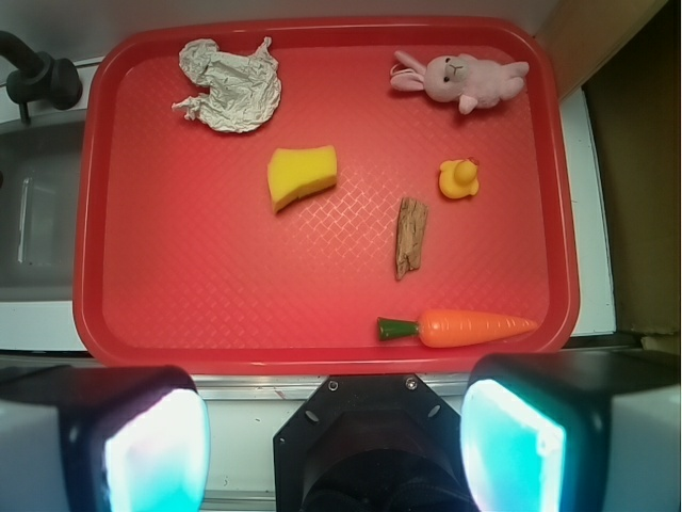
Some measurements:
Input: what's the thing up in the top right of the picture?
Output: It's a pale pink plush bunny lying down.
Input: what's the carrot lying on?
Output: A red tray
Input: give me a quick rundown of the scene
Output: Several small items are spread out on a red surface with a raised rim: crumpled paper, a yellow sponge-like block, a stuffed rabbit, a rubber duck, a piece of wood and a carrot. A grey basin with a dark faucet is partly visible on the left. The gripper shows along the bottom, with a glowing cyan-white patch on each side.
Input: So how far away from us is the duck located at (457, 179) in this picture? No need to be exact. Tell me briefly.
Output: Its depth is about 28 centimetres.
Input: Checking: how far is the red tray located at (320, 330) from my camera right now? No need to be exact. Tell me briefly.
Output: About 29 centimetres.
